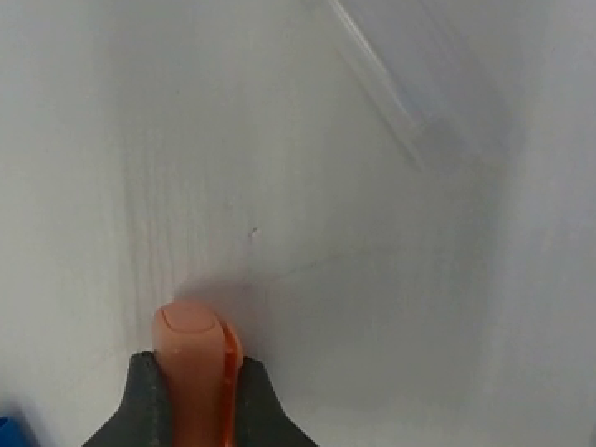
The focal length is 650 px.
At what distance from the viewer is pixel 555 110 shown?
0.13 metres

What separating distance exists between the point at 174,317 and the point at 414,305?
5.1 centimetres

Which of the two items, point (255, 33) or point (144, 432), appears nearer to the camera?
point (144, 432)

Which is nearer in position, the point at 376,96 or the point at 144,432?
the point at 144,432

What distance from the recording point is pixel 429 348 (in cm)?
14.2

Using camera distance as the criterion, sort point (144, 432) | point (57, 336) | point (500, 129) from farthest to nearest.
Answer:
point (57, 336) > point (500, 129) > point (144, 432)

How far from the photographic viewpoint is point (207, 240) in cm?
14.3

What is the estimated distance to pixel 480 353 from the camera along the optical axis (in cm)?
14.1

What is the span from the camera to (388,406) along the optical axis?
0.480 ft

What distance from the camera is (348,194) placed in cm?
13.7

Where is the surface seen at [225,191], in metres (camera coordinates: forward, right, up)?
(0.140, -0.016, 0.007)

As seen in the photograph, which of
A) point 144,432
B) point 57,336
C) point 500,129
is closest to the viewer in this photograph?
point 144,432

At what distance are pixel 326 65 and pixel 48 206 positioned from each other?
0.227ft

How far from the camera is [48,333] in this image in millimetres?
153

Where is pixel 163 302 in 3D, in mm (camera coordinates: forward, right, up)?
(147, -31, -18)

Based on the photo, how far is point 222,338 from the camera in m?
0.13

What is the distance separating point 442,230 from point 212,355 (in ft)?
0.17

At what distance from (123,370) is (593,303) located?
10.4 centimetres

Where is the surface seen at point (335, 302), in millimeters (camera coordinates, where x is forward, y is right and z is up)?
(143, 8, -17)

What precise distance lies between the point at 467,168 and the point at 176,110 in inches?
2.37

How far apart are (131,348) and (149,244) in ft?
0.09

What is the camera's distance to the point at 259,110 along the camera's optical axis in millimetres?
136
